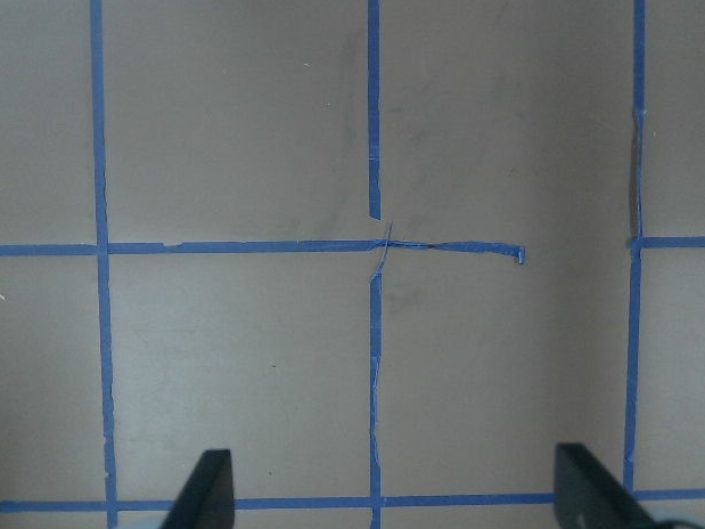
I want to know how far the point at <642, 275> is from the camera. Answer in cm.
I'd say 48.5cm.
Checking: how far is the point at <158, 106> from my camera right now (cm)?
Its depth is about 46.8cm.
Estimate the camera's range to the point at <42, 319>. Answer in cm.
The camera is 47.8cm from the point at <42, 319>.
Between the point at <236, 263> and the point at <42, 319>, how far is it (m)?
About 0.184m, straight-line.
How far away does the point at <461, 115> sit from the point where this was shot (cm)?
Approximately 47.4cm.
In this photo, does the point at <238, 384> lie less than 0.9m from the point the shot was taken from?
Yes.
